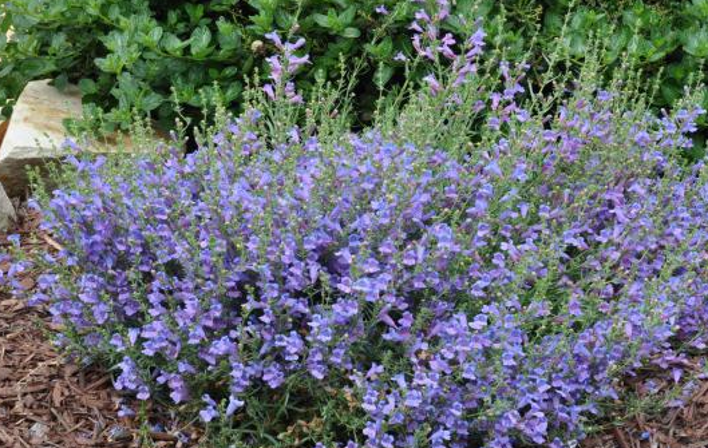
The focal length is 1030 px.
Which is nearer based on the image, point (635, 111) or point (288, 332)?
point (288, 332)

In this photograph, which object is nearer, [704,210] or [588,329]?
[588,329]

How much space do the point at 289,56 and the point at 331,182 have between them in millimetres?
671

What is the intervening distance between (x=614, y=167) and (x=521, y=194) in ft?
1.19

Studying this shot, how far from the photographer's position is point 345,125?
3904mm

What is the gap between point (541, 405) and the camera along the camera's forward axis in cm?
275

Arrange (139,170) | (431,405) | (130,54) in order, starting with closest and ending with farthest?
(431,405), (139,170), (130,54)

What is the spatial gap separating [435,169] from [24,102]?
1.99m

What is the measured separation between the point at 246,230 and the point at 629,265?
1.27 meters

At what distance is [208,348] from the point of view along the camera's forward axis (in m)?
2.80

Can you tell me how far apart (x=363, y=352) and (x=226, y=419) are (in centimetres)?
42

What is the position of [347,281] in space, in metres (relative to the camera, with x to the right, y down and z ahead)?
(-0.02, 0.15, 2.66)

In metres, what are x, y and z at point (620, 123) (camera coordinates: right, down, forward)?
(0.93, -0.35, 3.57)

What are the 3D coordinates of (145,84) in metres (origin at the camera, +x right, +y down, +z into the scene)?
(-0.81, -0.54, 4.02)

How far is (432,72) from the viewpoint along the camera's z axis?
378cm

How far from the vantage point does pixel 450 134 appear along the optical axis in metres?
3.50

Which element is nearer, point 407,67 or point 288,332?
point 288,332

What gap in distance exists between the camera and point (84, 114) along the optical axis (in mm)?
4130

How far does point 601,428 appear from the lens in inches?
115

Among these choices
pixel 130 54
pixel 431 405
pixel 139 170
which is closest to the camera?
pixel 431 405

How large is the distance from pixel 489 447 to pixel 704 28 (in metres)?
2.16

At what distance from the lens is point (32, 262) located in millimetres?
3285

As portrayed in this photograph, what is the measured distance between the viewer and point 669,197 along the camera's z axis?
3.58m
